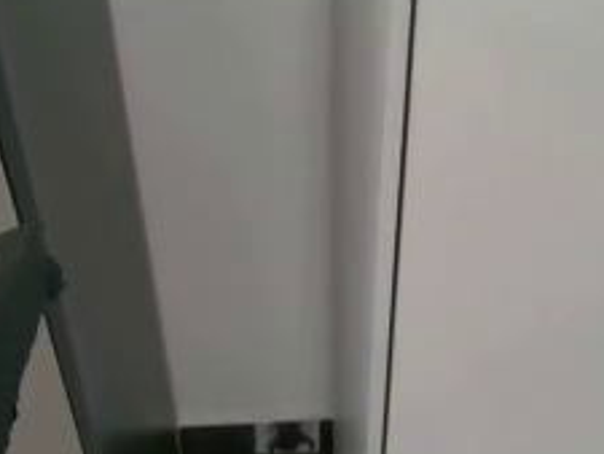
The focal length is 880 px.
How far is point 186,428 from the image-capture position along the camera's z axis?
34.55 inches

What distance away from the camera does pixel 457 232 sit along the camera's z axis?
45.2cm

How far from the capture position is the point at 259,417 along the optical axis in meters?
0.874

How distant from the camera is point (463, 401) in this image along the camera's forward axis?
517 mm

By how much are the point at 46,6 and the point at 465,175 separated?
0.232 metres

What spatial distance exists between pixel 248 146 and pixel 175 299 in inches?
6.68

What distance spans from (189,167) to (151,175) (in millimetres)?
32

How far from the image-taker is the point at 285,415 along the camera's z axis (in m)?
0.873

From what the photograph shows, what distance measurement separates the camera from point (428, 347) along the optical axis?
1.622ft

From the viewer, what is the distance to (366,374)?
1.757 feet

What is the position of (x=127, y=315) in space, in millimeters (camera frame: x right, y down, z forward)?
(-128, 66, 648)

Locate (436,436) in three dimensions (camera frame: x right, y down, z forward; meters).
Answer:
(0.082, 0.129, 0.533)

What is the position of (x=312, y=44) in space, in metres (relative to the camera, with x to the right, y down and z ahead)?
(0.008, -0.134, 0.663)

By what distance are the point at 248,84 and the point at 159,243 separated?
167mm

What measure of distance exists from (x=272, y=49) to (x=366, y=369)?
0.851ft

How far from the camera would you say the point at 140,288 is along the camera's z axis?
70.7 cm

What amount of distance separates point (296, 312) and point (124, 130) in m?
0.238

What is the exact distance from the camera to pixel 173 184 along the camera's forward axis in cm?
72.6
